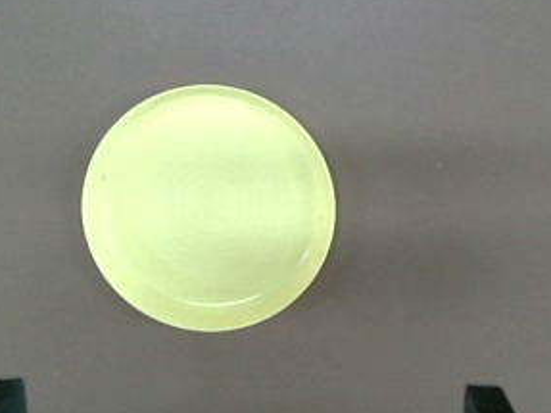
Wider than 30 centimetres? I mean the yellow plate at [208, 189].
No

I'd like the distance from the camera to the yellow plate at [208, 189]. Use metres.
Approximately 0.55 metres.

